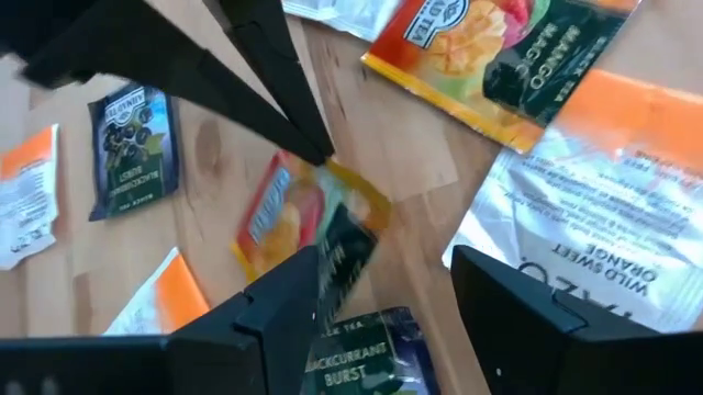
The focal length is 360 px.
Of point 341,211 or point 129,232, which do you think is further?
point 129,232

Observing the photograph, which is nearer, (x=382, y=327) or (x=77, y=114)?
(x=382, y=327)

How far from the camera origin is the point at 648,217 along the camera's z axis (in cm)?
10.6

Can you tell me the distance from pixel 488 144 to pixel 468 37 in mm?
41

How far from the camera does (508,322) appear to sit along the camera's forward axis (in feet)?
0.24

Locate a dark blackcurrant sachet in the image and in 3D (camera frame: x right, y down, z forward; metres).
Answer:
(130, 148), at (-0.126, -0.029, 0.196)

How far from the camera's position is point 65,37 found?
71 millimetres

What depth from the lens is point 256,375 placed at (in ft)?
0.18

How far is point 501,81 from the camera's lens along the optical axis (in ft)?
0.41

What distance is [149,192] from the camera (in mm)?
186

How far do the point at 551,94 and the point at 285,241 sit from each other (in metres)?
0.12

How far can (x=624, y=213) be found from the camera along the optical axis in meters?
0.11

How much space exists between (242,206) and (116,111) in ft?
0.36

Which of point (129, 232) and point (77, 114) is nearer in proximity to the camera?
point (129, 232)

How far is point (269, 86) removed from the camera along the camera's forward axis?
4.15 inches

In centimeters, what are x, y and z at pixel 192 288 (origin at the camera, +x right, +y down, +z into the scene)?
(-7.8, 4.2, 16.8)

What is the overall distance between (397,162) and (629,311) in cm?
8.8

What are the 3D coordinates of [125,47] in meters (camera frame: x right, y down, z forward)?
(-0.052, -0.034, 0.079)
